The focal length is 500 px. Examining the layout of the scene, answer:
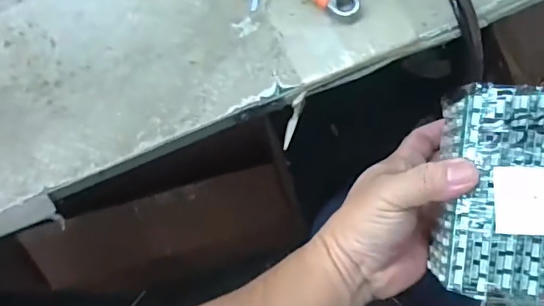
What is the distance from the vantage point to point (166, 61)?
39.7 centimetres

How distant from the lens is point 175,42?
0.401 meters

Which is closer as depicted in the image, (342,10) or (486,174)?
(486,174)

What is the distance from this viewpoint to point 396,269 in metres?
0.344

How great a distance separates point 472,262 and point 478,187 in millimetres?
47

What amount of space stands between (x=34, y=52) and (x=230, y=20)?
155 mm

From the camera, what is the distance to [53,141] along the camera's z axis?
393 millimetres

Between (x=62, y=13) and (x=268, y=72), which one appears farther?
(x=62, y=13)

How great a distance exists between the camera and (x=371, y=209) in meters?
0.321

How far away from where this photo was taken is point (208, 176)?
0.878 meters

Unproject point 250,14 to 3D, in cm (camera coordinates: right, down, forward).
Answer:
(-1.6, -11.3, 40.1)

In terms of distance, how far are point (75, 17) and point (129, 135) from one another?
11.7 centimetres

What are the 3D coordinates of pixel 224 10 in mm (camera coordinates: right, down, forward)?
(-37, -117, 406)

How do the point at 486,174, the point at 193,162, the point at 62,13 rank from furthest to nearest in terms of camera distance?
1. the point at 193,162
2. the point at 62,13
3. the point at 486,174

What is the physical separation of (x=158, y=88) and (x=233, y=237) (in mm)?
583

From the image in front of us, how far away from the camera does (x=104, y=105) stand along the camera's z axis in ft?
1.289

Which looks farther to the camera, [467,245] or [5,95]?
[5,95]

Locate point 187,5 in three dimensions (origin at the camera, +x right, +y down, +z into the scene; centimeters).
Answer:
(-6.7, -12.1, 40.9)

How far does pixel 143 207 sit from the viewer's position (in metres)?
0.861

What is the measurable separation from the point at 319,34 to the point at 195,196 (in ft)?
1.808

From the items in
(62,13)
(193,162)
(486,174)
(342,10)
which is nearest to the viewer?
(486,174)

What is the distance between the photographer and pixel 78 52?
1.346ft

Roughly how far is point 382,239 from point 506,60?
0.685 m
